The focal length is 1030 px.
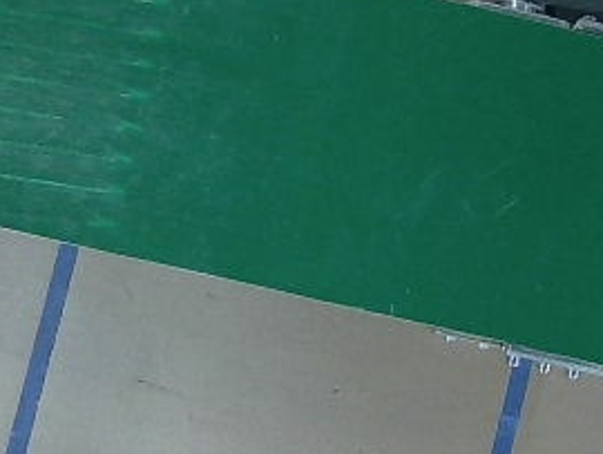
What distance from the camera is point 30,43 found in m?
0.489

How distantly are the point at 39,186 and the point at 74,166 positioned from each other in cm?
1.8

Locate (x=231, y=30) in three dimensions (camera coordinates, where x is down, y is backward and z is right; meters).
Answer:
(-0.089, -0.481, -0.031)

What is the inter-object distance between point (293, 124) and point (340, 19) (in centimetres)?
5.3

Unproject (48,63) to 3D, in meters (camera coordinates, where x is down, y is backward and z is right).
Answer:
(-0.073, -0.488, -0.112)

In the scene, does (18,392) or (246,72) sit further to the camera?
(18,392)

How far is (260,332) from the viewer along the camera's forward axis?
54.6 cm

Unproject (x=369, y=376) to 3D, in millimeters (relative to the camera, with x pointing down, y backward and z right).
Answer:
(78, -539, 36)

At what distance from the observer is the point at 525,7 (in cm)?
49.1

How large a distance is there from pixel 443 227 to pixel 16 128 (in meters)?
0.196

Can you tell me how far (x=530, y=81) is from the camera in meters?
0.465

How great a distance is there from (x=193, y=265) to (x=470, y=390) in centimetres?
16.3

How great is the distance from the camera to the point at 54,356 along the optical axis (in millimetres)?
555

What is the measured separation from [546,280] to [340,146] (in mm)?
112

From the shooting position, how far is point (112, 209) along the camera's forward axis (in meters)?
0.480

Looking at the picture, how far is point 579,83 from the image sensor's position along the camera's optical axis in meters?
0.462

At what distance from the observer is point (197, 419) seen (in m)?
0.547

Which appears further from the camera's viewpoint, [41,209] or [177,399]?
[177,399]

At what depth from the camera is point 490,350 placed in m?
0.534

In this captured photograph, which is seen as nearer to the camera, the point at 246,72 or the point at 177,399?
the point at 246,72

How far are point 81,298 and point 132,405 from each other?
2.42 inches
